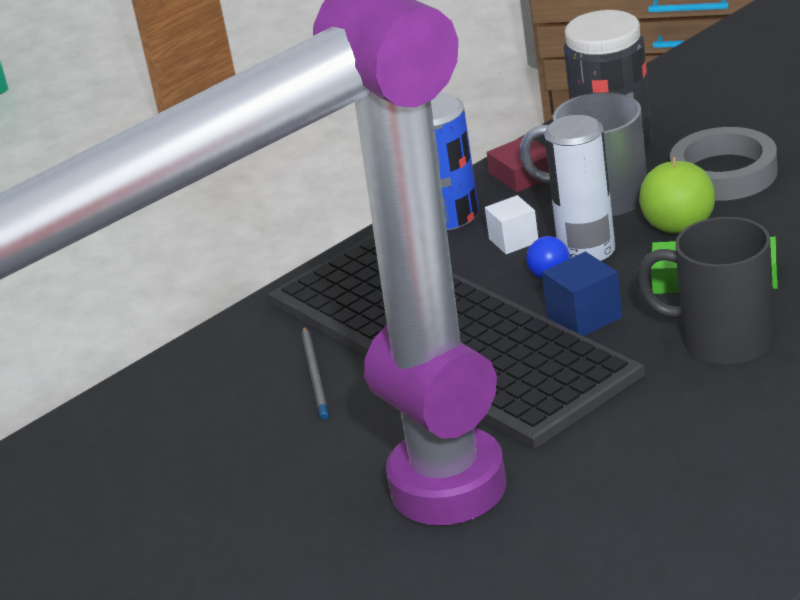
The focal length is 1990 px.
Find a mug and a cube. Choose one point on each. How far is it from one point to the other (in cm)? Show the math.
Mug: at (720, 293), depth ≈ 163.8 cm
Cube: at (582, 294), depth ≈ 172.1 cm
Offset across the image ≈ 10.6 cm
Depth offset = 172.1 − 163.8 = 8.3 cm
Total distance = √(offset across the image² + depth offset²) = √(10.6² + 8.3²) = 13.5 cm
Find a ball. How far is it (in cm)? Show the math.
Location: (546, 254)
Edge pixels: (528, 266), (562, 242)
Size in pixels = √((562 − 528)² + (266 − 242)²) = 42 px
True size ≈ 3.8 cm
Distance from the camera = focal length × true size ÷ size in pixels = 1990 × 3.8 ÷ 42 = 180.0 cm
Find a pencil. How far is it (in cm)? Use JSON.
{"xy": [315, 374], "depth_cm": 173.9}
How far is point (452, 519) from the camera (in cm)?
154.2
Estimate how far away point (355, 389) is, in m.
1.724
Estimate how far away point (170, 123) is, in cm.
135.6
